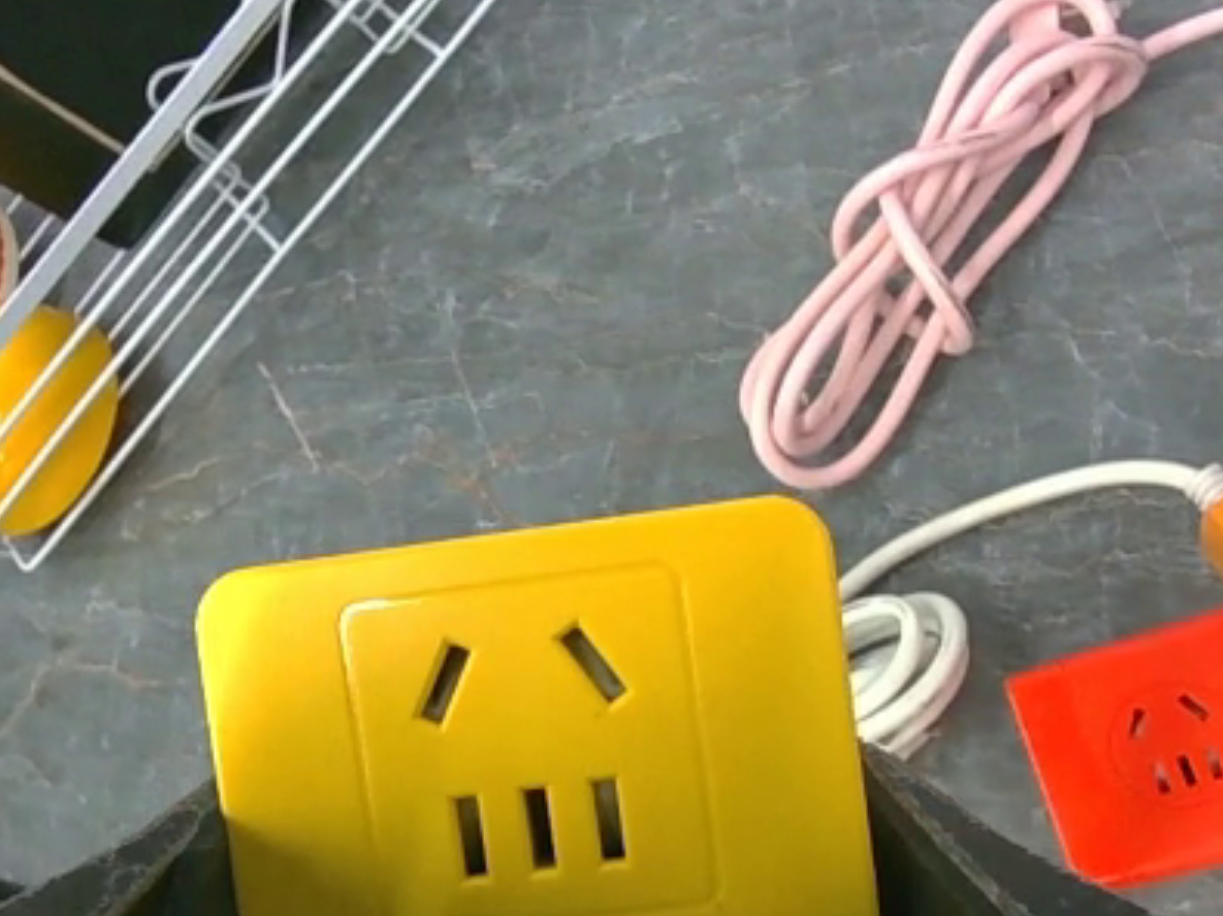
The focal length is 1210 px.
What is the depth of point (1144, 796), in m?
0.297
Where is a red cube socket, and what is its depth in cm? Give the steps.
Position in the image: (1168, 769)
Edges: (1126, 643), (1205, 868)
Size in the image = sqrt((1205 - 1126)^2 + (868 - 643)^2) = 238 px
Physical size: about 5.7 cm
Depth = focal length * physical size / size in the image = 1210 * 5.7 / 238 = 29.0 cm
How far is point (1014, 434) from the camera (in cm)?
39.1
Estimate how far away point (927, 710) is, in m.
0.346
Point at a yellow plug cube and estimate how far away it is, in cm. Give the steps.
Position in the image: (543, 775)
Edges: (240, 892), (866, 809)
Size in the image = sqrt((866 - 240)^2 + (892 - 809)^2) = 631 px
Physical size: about 5.8 cm
Depth = focal length * physical size / size in the image = 1210 * 5.8 / 631 = 11.1 cm
